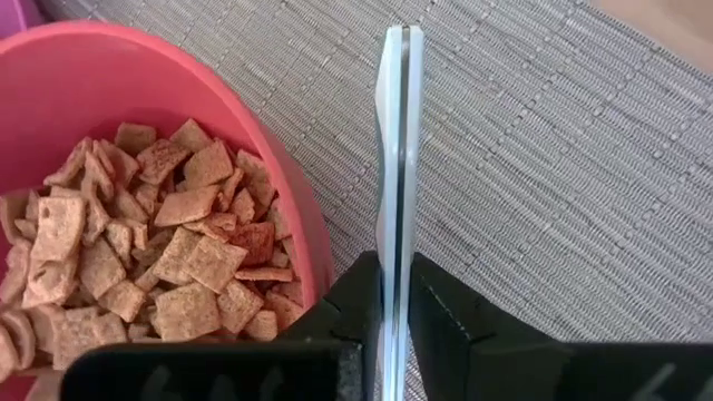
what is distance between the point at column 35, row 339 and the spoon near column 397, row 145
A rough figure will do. 0.13 m.
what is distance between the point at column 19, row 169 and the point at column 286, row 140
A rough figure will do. 0.10 m.
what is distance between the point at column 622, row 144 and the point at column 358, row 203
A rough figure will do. 0.10 m.
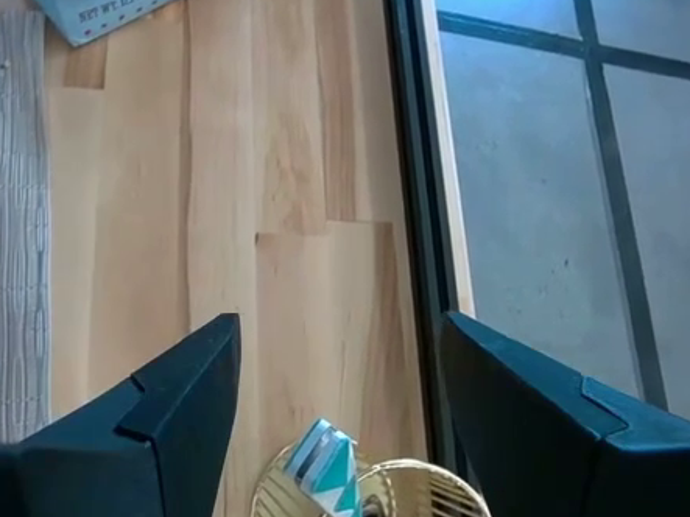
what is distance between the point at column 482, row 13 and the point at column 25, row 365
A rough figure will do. 1.64 m.
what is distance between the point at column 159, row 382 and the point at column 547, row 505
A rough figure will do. 0.06 m.
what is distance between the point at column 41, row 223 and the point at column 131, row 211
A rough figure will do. 0.05 m.
